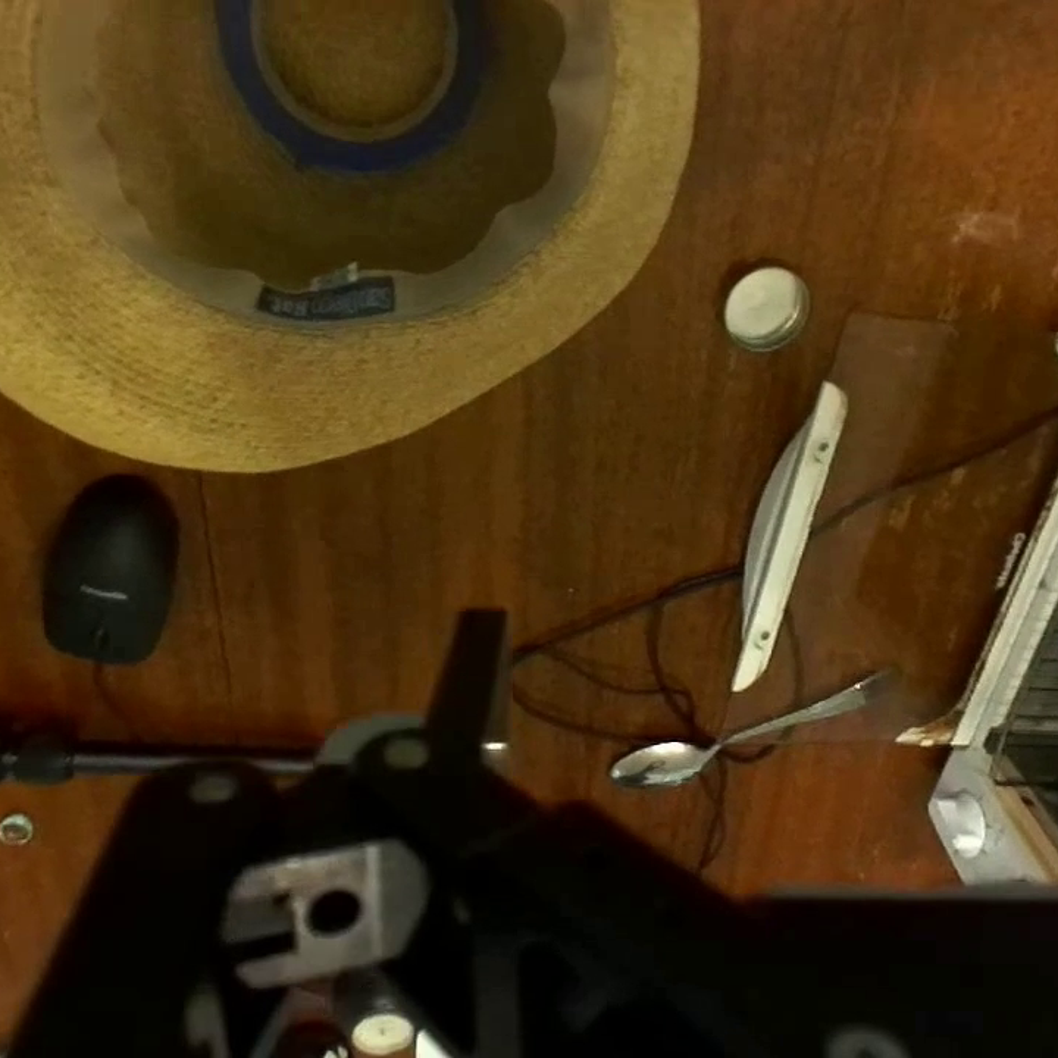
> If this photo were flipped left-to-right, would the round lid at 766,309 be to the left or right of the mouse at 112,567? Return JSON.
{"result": "left"}
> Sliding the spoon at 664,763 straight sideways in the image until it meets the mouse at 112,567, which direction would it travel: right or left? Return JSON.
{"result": "left"}
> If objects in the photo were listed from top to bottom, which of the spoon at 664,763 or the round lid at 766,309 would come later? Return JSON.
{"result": "the spoon"}
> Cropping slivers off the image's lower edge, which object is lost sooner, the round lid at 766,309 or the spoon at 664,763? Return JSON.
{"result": "the spoon"}
